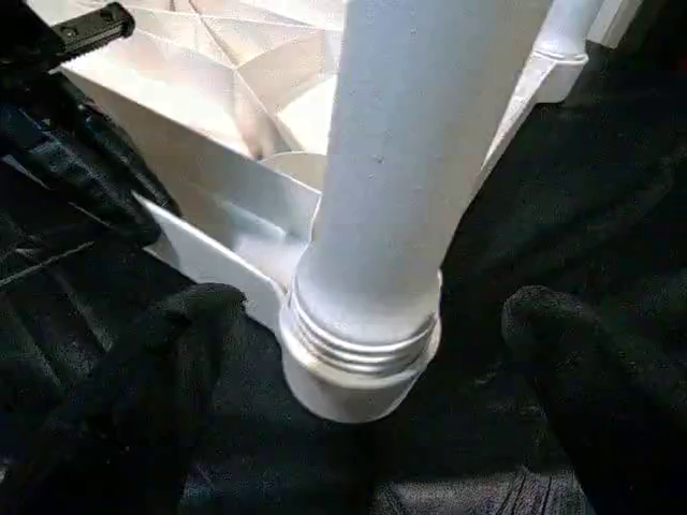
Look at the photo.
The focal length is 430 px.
Input: Find the distance between the spot at (108, 407) and the camera. Use cm. Round it. Number only.
Output: 6
Input: Estimate the real-world distance between the spot at (402, 405) and the spot at (565, 466). Use cm. Round it. Number only.
Output: 6
Input: the depth at the spot at (485, 199)? Use cm. Round it. Number only.
Output: 28
Input: From the camera's point of view, is the spot at (267, 332) more than 10 cm away? Answer yes or no.
Output: yes
